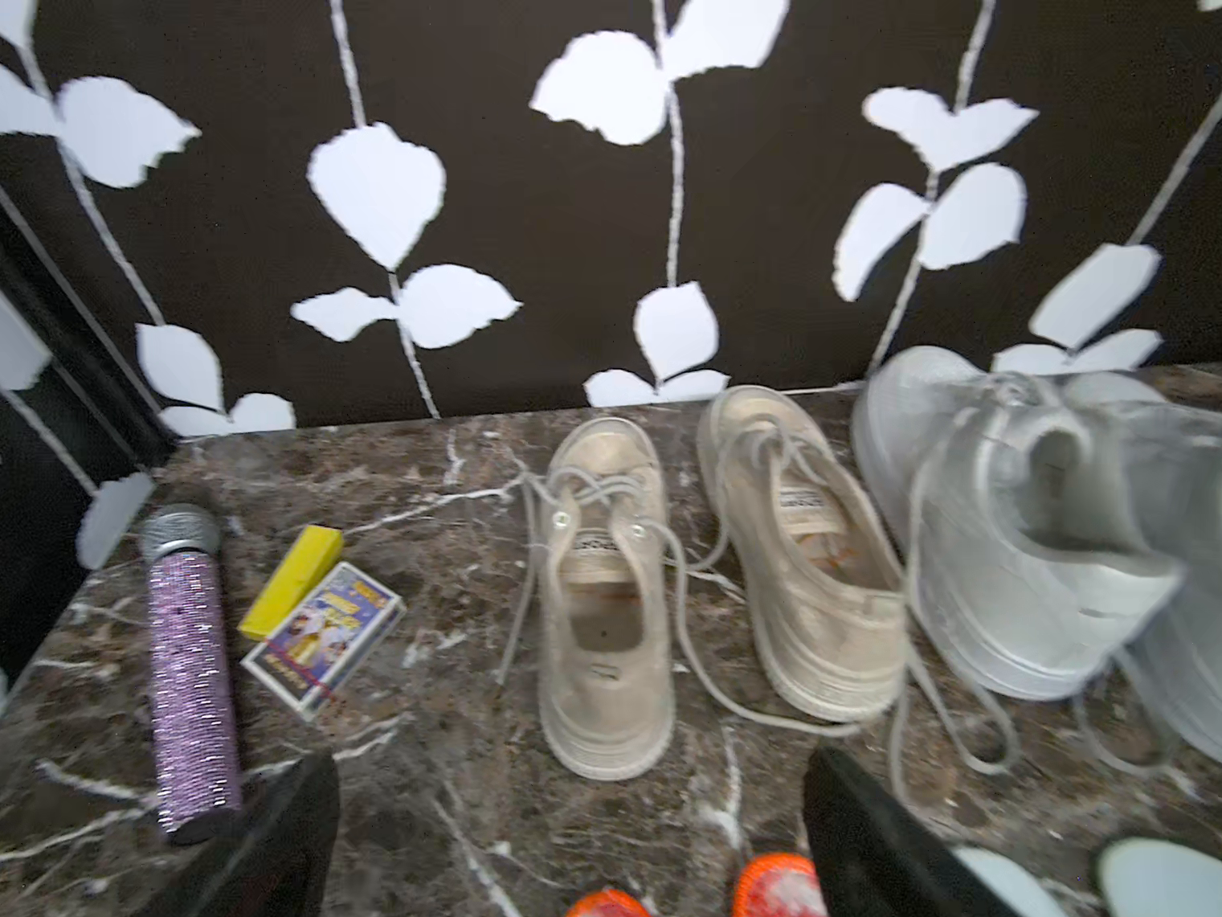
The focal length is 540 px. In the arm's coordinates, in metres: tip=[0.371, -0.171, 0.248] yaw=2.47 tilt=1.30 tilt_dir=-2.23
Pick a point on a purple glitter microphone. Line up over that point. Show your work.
Purple glitter microphone: pixel (197, 788)
Going straight down, the gripper lands: below the picture
Gap right in the picture ≈ -0.205 m
Gap up in the picture ≈ 0.070 m
Picture right, in the arm's axes = (cos(yaw), sin(yaw)) = (cos(2.47), sin(2.47)) = (-0.783, 0.622)
Picture up, in the arm's axes = (-sin(yaw), cos(yaw)) = (-0.622, -0.783)
Move = gap right · picture right + gap up · picture up = -0.205 · (-0.783, 0.622) + 0.070 · (-0.622, -0.783) = (0.117, -0.182) m
New position = tip + move = (0.371, -0.171) + (0.117, -0.182) = (0.488, -0.353) m
Length of the move = √(0.117² + (-0.182)²) = 0.216 m
Lined up before moving (within 0.02 m)? 0.216 ≥ 0.02, so no
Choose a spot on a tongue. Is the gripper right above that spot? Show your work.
Tongue: pixel (594, 560)
Going straight down, the gripper lands: below the picture
Gap right in the picture ≈ 0.011 m
Gap up in the picture ≈ 0.162 m
Picture right, in the arm's axes = (cos(yaw), sin(yaw)) = (cos(2.47), sin(2.47)) = (-0.783, 0.622)
Picture up, in the arm's axes = (-sin(yaw), cos(yaw)) = (-0.622, -0.783)
Move = gap right · picture right + gap up · picture up = 0.011 · (-0.783, 0.622) + 0.162 · (-0.622, -0.783) = (-0.109, -0.120) m
New position = tip + move = (0.371, -0.171) + (-0.109, -0.120) = (0.262, -0.291) m
Length of the move = √((-0.109)² + (-0.120)²) = 0.162 m
Lined up (within 0.02 m)? 0.162 ≥ 0.02, so no
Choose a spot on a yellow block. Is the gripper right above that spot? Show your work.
Yellow block: pixel (310, 560)
Going straight down, the gripper lands: below the picture
Gap right in the picture ≈ -0.202 m
Gap up in the picture ≈ 0.225 m
Picture right, in the arm's axes = (cos(yaw), sin(yaw)) = (cos(2.47), sin(2.47)) = (-0.783, 0.622)
Picture up, in the arm's axes = (-sin(yaw), cos(yaw)) = (-0.622, -0.783)
Move = gap right · picture right + gap up · picture up = -0.202 · (-0.783, 0.622) + 0.225 · (-0.622, -0.783) = (0.018, -0.302) m
New position = tip + move = (0.371, -0.171) + (0.018, -0.302) = (0.389, -0.473) m
Length of the move = √(0.018² + (-0.302)²) = 0.303 m
Lined up (within 0.02 m)? 0.303 ≥ 0.02, so no
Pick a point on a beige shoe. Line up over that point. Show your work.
Beige shoe: pixel (845, 634)
Going straight down, the gripper lands: below the picture
Gap right in the picture ≈ 0.142 m
Gap up in the picture ≈ 0.118 m
Picture right, in the arm's axes = (cos(yaw), sin(yaw)) = (cos(2.47), sin(2.47)) = (-0.783, 0.622)
Picture up, in the arm's axes = (-sin(yaw), cos(yaw)) = (-0.622, -0.783)
Move = gap right · picture right + gap up · picture up = 0.142 · (-0.783, 0.622) + 0.118 · (-0.622, -0.783) = (-0.185, -0.004) m
New position = tip + move = (0.371, -0.171) + (-0.185, -0.004) = (0.186, -0.175) m
Length of the move = √((-0.185)² + (-0.004)²) = 0.185 m
Lined up before moving (within 0.02 m)? 0.185 ≥ 0.02, so no
